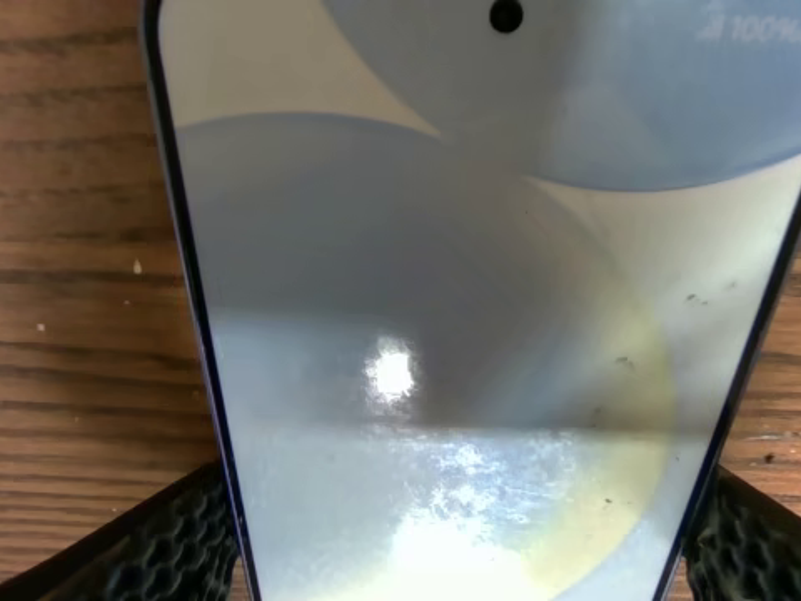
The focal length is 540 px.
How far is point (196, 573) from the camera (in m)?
0.081
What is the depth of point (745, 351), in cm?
7.3
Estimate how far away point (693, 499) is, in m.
0.087
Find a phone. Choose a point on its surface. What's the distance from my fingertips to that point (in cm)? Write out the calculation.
Where the fingertips would meet: at (436, 494), depth ≈ 9.5 cm
Phone: at (494, 182), depth ≈ 6.3 cm
Ahead = object depth - fingertip depth = 6.3 - 9.5 = -3.2 cm
Right of the fingertips ≈ 0.7 cm
Down from the fingertips ≈ -4.7 cm
Total distance = sqrt(ahead^2 + right^2 + down^2) = sqrt((-3.2)^2 + 0.7^2 + (-4.7)^2) = 5.7 cm
